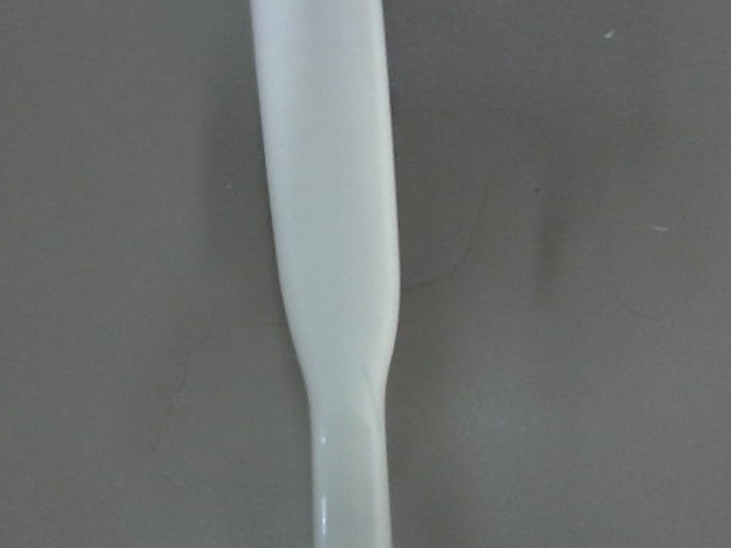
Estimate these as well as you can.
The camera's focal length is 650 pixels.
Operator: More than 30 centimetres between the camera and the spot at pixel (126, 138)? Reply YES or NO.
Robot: NO
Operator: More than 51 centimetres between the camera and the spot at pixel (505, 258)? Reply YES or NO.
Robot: NO
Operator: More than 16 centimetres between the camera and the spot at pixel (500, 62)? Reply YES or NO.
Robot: YES
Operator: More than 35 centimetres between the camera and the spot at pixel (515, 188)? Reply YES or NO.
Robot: NO
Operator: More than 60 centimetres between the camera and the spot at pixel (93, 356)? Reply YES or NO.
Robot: NO
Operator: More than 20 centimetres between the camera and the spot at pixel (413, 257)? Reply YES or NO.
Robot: YES
